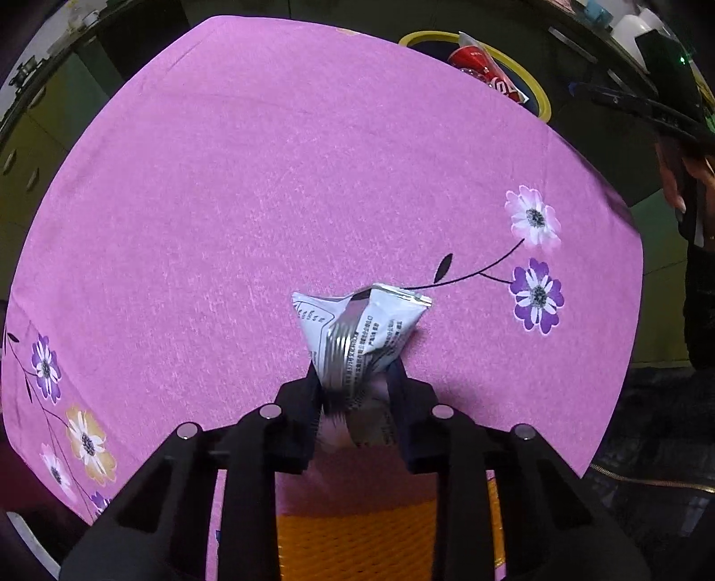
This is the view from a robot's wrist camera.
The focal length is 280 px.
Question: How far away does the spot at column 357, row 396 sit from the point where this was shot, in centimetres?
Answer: 10.1 cm.

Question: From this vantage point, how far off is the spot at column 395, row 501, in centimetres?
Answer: 12.4 cm.

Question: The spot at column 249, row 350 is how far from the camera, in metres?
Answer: 0.136 m.

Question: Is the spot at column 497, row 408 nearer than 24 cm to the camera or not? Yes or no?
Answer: Yes.

